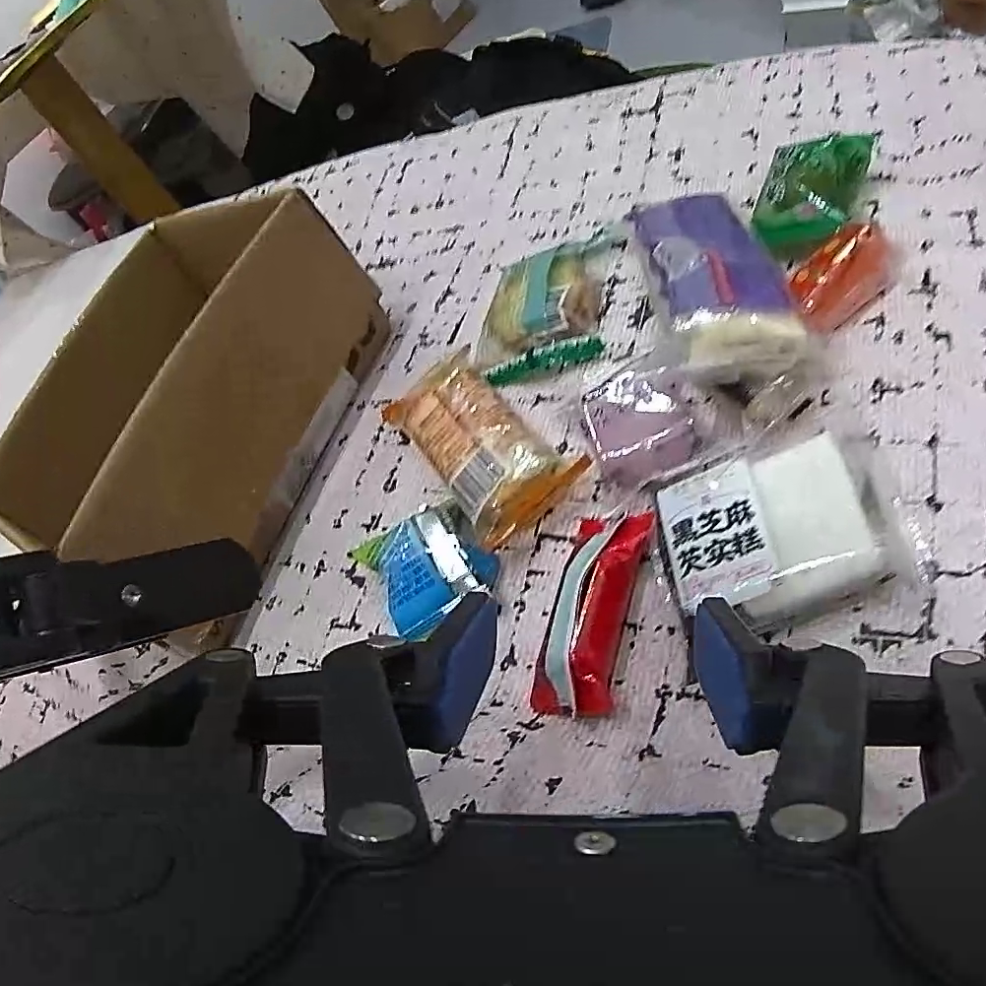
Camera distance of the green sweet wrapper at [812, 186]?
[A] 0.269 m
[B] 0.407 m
[A]
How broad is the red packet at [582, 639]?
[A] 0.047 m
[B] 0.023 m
[B]
